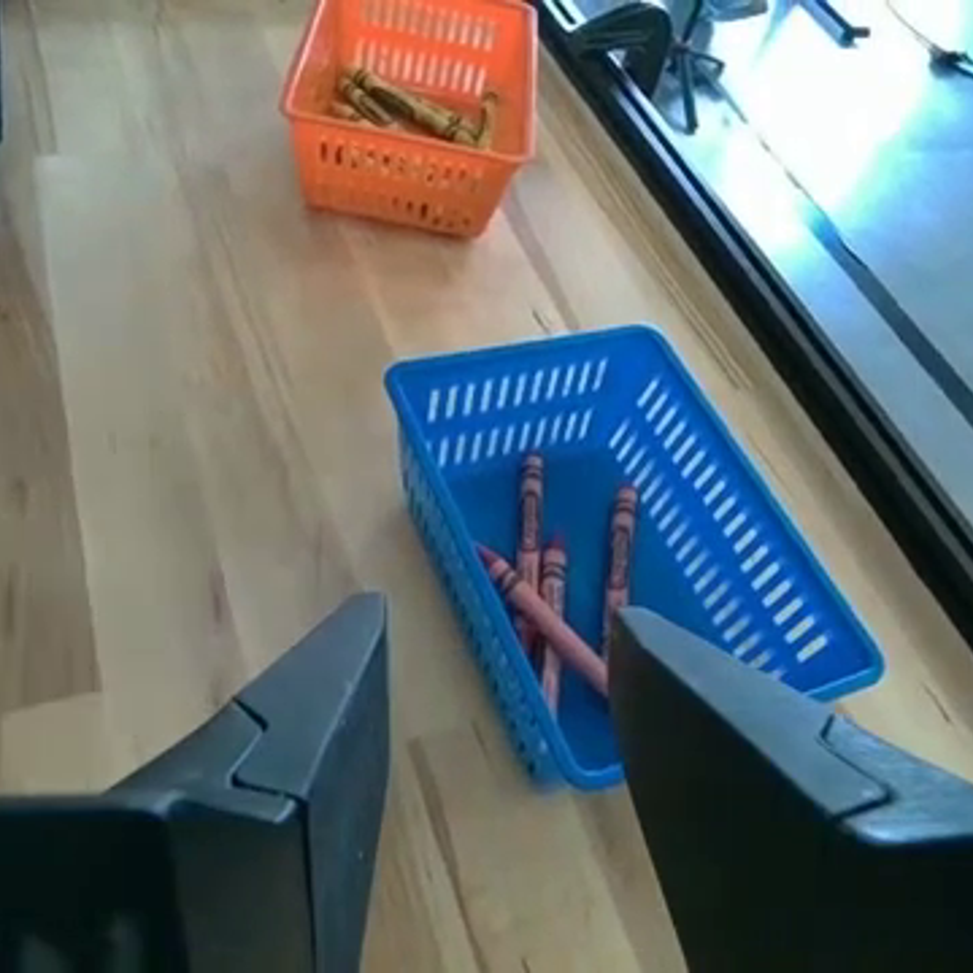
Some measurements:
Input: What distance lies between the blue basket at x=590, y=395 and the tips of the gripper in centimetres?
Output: 24.9 centimeters
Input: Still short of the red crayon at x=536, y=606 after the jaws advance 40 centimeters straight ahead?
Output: no
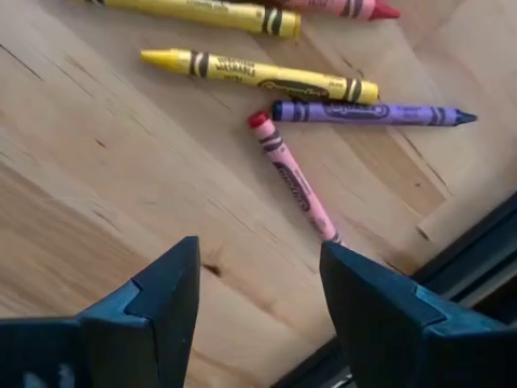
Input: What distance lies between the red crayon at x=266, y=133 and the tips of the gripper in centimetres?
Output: 5.4 centimeters
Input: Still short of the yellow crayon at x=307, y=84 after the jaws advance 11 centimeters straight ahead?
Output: no
